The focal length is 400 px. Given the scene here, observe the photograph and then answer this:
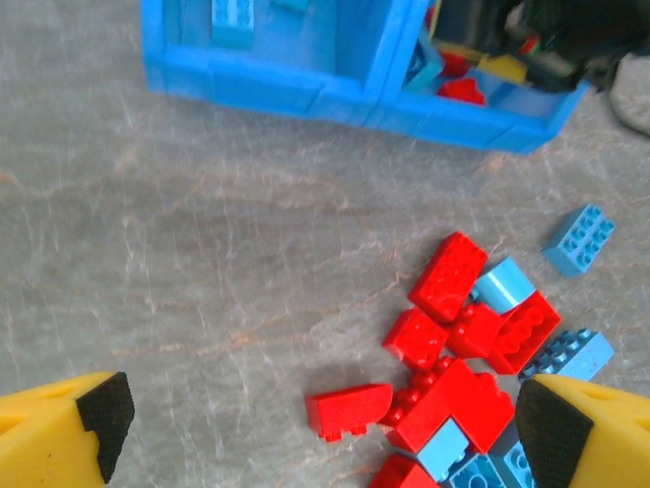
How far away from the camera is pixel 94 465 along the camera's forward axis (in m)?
0.080

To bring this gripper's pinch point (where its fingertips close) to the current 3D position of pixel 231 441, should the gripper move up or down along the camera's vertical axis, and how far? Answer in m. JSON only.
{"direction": "down", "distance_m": 0.082}

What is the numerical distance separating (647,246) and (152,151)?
0.451 m

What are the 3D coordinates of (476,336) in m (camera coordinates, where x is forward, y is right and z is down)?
(0.267, 0.105, 0.061)

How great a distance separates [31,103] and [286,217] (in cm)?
18.6

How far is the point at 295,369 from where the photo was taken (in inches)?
10.17

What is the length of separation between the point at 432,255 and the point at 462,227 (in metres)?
0.041

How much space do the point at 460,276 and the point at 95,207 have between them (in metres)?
0.253

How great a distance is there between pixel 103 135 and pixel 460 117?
0.253 metres

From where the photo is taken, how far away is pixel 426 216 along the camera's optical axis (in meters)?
0.323

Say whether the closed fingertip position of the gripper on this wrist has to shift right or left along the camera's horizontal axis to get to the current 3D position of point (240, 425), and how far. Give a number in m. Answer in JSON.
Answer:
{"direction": "left", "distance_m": 0.049}

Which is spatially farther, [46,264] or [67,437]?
[46,264]

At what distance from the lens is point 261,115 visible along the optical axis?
1.016ft

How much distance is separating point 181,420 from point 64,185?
0.165 meters

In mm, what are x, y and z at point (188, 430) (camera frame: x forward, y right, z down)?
(231, -77, 108)

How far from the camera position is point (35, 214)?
0.244 meters

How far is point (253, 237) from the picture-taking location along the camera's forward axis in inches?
10.94

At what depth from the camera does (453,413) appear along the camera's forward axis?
24.5cm

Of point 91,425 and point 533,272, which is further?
point 533,272

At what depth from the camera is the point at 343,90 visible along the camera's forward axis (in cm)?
26.6

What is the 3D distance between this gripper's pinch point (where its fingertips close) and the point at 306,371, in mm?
173

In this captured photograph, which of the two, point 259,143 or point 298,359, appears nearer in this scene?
point 298,359

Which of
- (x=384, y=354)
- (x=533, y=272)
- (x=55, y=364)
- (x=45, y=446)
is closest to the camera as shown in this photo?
(x=45, y=446)

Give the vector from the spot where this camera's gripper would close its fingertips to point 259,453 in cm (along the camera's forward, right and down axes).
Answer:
(14.4, -3.7, 9.0)

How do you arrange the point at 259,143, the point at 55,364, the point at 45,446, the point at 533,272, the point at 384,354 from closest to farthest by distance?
the point at 45,446 → the point at 55,364 → the point at 384,354 → the point at 259,143 → the point at 533,272

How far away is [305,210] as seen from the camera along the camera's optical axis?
295mm

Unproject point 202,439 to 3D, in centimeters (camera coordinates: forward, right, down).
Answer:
(23.2, -6.9, 11.4)
